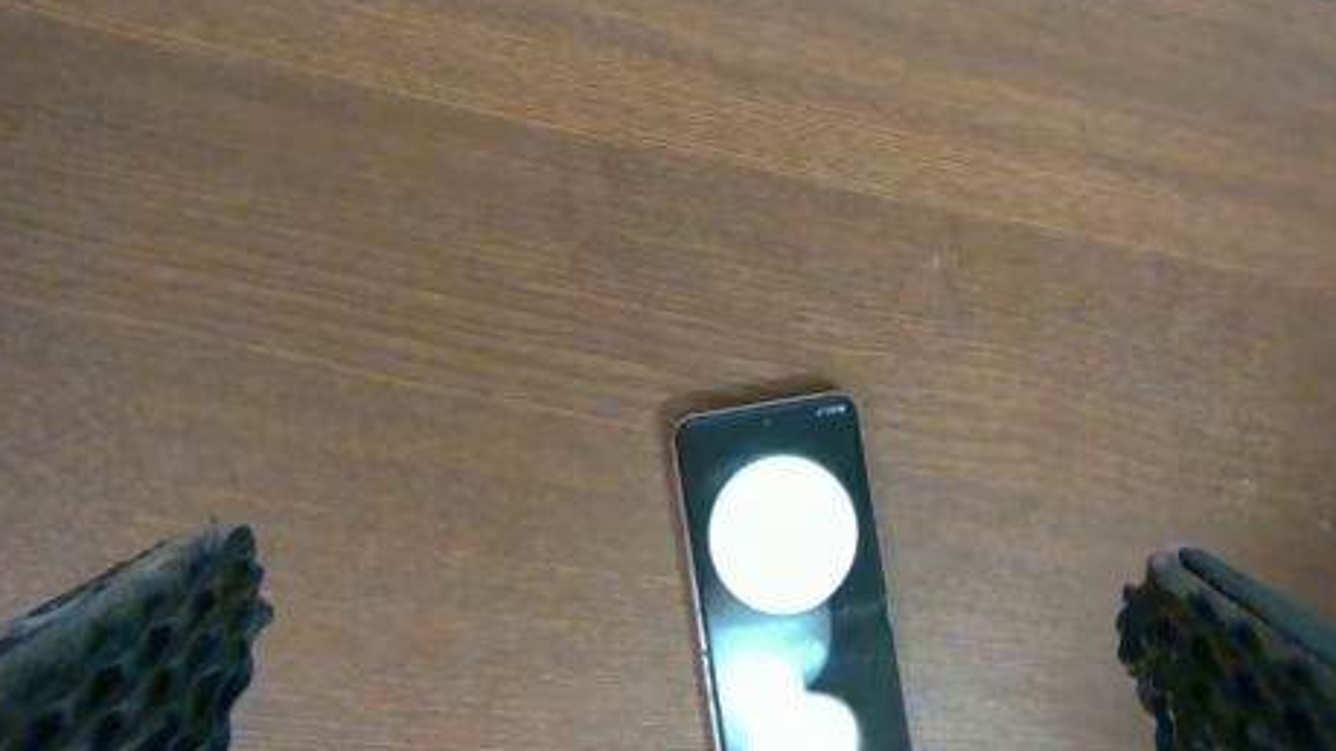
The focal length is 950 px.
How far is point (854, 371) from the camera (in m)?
0.372
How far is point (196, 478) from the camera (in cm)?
31.7
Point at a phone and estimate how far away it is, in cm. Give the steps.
Pixel: (807, 705)
Opposite edges: (697, 613), (884, 583)
Span in the image = √((884 − 697)² + (613 − 583)²) = 189 px
Actual span ≈ 7.1 cm
Distance from the camera = focal length × actual span / span in the image = 950 × 7.1 / 189 = 35.7 cm
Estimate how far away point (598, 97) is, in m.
0.367
